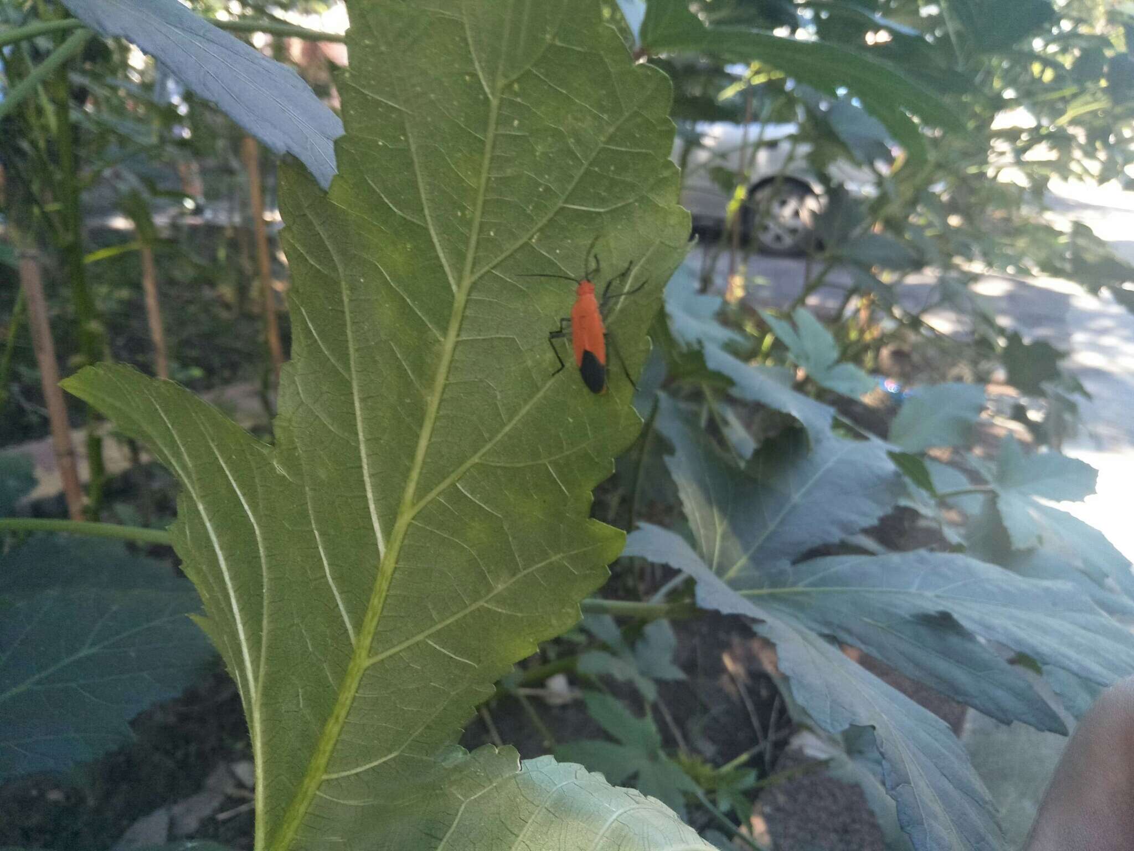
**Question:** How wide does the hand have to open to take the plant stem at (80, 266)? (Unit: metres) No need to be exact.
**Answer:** I'd put it at 0.02 m.

